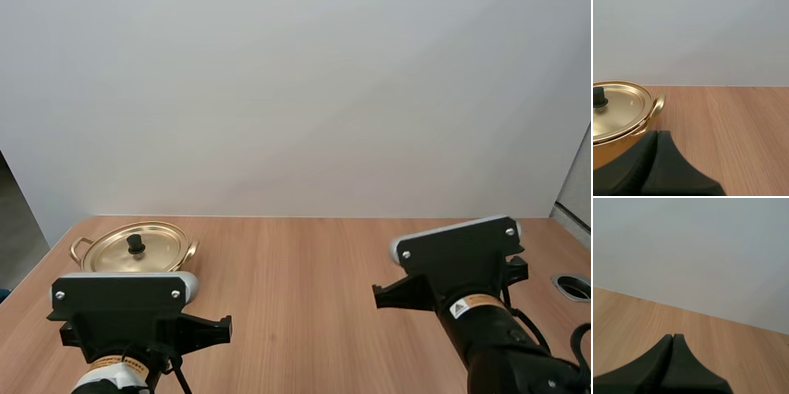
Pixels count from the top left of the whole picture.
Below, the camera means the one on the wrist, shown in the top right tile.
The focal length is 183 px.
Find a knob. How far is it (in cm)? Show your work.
Location: (597, 96)
Endpoints: (596, 87), (599, 107)
Size in the image = √((599 - 596)² + (107 - 87)²) = 20 px
Actual size ≈ 3.2 cm
Depth = focal length × actual size / size in the image = 183 × 3.2 / 20 = 29.3 cm
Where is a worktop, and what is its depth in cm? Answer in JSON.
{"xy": [750, 134], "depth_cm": 33.3}
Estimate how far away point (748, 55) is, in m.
0.46
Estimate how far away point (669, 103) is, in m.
0.43
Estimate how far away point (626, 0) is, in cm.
39.6
